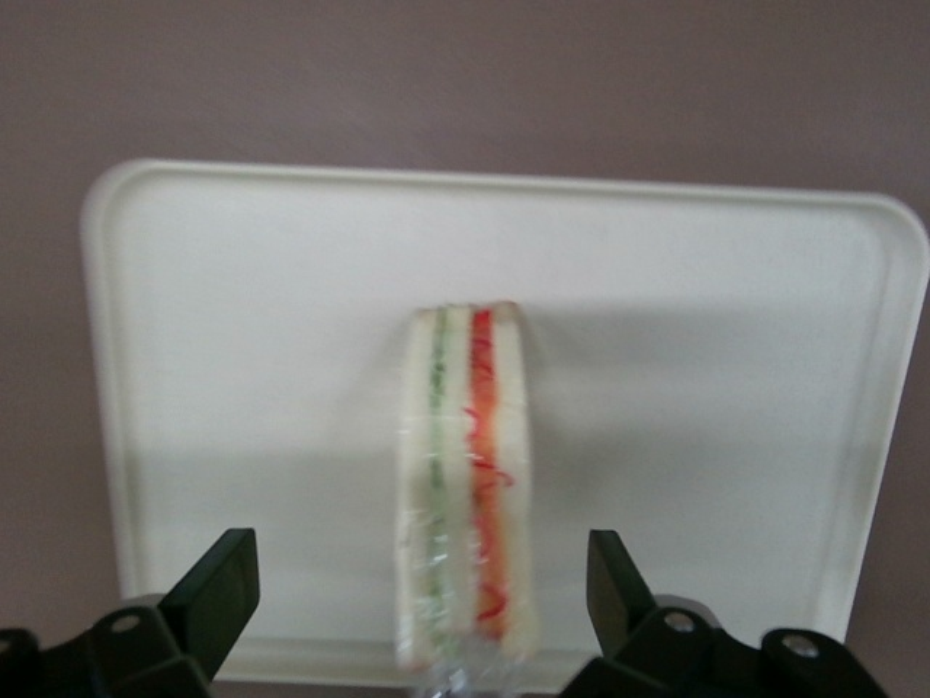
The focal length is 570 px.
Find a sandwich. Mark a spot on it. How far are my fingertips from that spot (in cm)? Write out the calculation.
Where the fingertips would meet: at (427, 537), depth ~ 16.3 cm
Sandwich: at (465, 480), depth ~ 19.7 cm
Forward = object depth - fingertip depth = 19.7 - 16.3 = 3.4 cm
Right of the fingertips ~ 1.1 cm
Down from the fingertips ~ -0.9 cm
Distance = sqrt(forward**2 + right**2 + down**2) = sqrt(3.4**2 + 1.1**2 + (-0.9)**2) = 3.7 cm
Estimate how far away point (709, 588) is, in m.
0.297
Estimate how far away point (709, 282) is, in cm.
26.1
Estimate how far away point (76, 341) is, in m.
0.269
